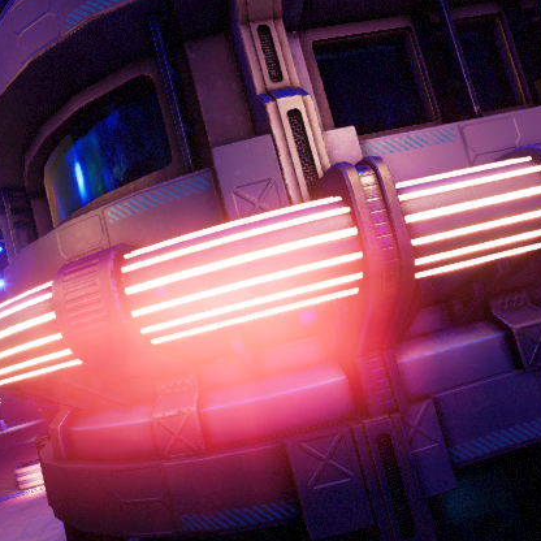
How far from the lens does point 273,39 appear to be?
12.6 feet

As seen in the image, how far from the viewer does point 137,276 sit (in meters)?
2.85

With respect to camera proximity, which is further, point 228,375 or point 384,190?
point 228,375

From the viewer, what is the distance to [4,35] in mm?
4276

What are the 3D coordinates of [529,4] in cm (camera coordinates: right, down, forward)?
(297, -306, 549)

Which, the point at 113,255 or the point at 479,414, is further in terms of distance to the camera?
the point at 479,414

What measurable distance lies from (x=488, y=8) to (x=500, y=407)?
4.48 meters

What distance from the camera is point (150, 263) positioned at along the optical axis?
9.31ft

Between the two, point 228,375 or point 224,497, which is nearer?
point 224,497

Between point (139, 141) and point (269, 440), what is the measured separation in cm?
335

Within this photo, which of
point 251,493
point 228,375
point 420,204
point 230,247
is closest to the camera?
point 230,247

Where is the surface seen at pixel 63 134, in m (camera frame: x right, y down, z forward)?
(-2.51, -1.62, 4.89)

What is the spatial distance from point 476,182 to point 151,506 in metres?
3.68

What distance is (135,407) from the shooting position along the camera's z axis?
387cm

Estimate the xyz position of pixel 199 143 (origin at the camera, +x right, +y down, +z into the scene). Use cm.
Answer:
(-72, -125, 420)

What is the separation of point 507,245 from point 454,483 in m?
1.95

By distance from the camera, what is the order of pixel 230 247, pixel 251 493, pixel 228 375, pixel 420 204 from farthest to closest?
pixel 228 375
pixel 251 493
pixel 420 204
pixel 230 247

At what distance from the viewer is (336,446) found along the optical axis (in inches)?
126

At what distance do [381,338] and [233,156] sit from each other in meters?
1.89

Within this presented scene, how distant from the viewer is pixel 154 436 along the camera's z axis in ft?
11.9

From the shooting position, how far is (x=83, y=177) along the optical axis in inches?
189

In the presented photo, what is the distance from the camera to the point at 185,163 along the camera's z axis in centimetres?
378

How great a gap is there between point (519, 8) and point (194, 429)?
19.2 feet
